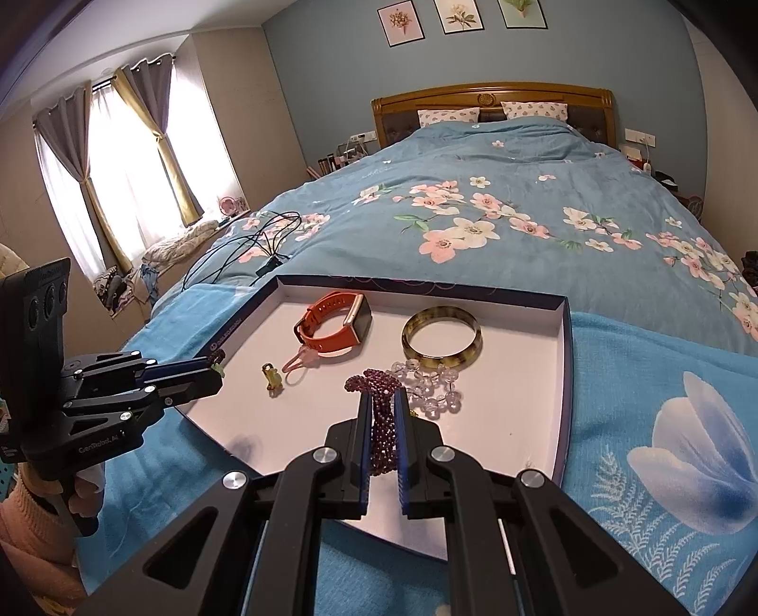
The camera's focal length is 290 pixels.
Query: From this vantage point, how far off is the wooden headboard? (in metres)
Result: Approx. 1.423 m
Query: In this image, is the orange watch narrower than 0.2 m?
Result: Yes
